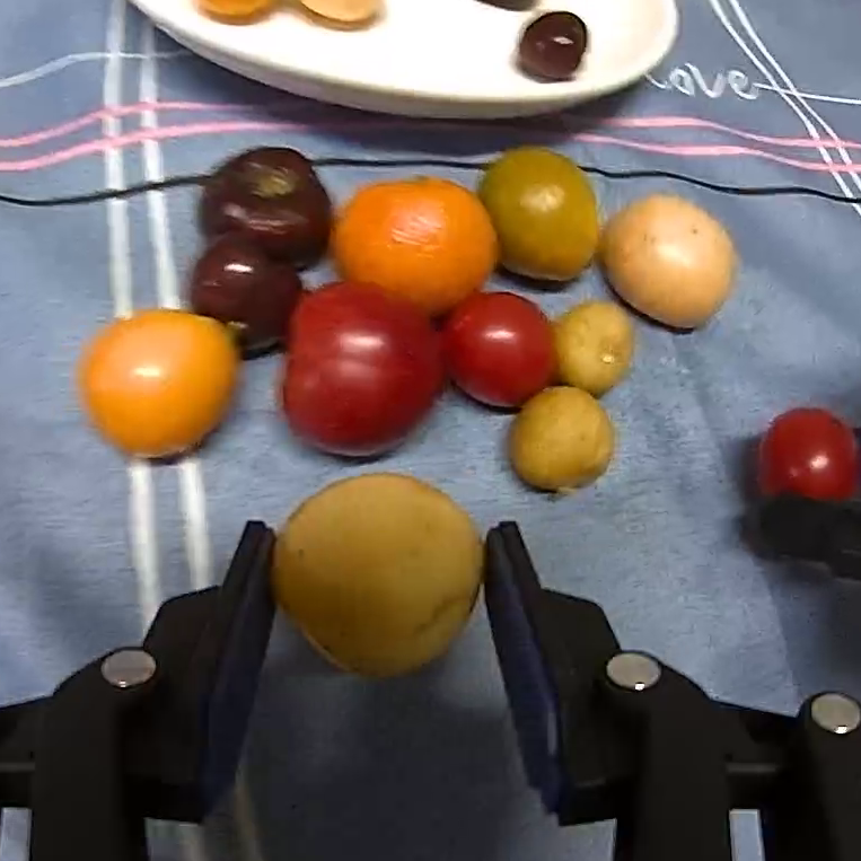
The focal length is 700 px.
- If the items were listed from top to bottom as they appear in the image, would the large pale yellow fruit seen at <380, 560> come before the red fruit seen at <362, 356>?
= no
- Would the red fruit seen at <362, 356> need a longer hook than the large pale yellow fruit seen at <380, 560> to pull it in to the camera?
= yes
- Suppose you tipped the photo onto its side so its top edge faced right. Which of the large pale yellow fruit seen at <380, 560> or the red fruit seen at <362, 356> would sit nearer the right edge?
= the red fruit
